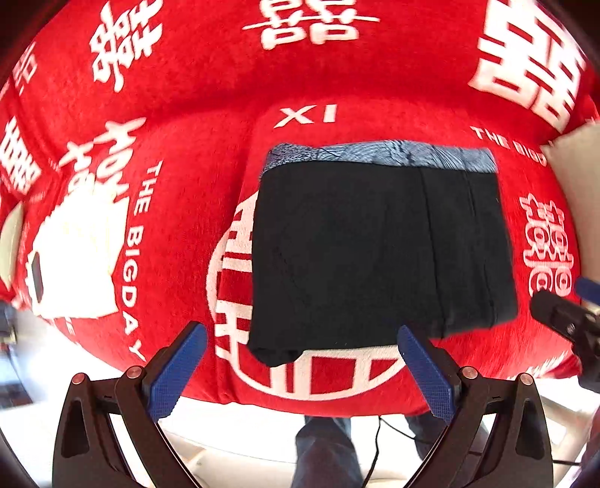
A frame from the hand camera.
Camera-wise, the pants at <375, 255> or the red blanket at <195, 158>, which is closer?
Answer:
pants
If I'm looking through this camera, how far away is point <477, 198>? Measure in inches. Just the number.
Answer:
7.3
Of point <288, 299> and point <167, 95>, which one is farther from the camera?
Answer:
point <167, 95>
